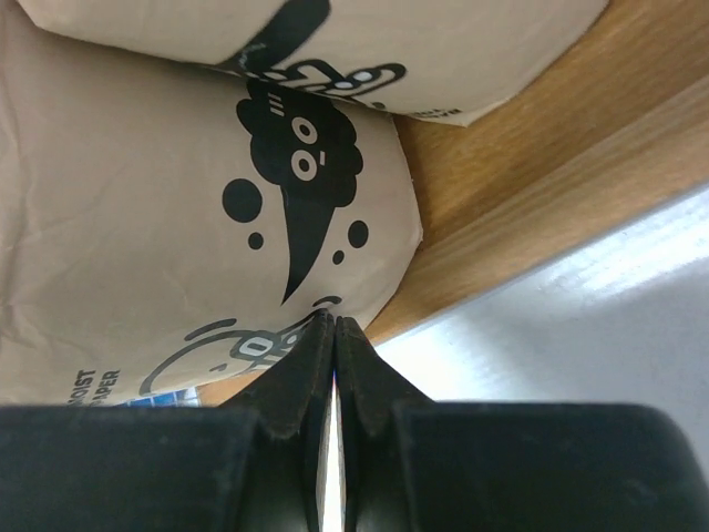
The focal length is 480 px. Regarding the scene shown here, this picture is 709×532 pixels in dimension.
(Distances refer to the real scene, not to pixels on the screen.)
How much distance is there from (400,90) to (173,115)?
0.051 metres

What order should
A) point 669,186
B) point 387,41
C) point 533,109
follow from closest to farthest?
1. point 387,41
2. point 669,186
3. point 533,109

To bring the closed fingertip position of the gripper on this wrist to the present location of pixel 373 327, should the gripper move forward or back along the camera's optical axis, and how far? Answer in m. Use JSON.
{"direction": "forward", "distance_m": 0.029}

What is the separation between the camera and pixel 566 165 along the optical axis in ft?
0.418

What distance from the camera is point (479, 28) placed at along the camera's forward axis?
0.317ft

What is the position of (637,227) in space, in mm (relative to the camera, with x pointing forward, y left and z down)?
(127, -75, -10)

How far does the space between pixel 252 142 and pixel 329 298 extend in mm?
50

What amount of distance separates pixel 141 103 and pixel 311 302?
0.216 feet

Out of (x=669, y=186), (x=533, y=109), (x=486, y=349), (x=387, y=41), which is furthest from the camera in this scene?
(x=486, y=349)

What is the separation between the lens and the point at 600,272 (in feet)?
0.438

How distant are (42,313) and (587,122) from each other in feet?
0.431

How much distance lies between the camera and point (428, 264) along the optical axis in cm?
15.9

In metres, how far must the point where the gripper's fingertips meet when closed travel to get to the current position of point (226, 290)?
0.046

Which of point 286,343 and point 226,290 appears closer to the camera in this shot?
point 226,290

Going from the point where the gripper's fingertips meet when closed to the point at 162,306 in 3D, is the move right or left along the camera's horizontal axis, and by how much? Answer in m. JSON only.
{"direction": "left", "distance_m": 0.036}

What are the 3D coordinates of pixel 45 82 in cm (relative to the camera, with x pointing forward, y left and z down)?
(8.4, 5.5, -3.3)

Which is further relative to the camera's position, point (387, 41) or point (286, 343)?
point (286, 343)

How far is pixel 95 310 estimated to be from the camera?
3.72 inches

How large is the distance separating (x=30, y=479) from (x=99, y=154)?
75 mm

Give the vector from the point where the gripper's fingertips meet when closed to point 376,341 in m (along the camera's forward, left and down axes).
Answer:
(0.033, -0.014, 0.011)

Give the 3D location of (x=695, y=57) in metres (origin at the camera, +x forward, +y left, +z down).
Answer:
(0.107, -0.075, -0.046)

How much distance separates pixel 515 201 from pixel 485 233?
13mm

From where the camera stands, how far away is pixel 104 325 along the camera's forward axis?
0.321ft

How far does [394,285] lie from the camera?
0.159m

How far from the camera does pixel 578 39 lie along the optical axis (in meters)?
0.123

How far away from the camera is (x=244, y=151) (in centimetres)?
11.0
